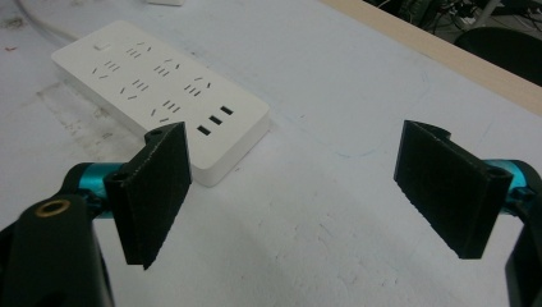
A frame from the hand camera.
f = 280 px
2.7 inches: is the white power strip at column 155, row 88 wider than that? Yes or no? Yes
From the camera, how far is the white power strip at column 155, row 88? Use inches. 9.9
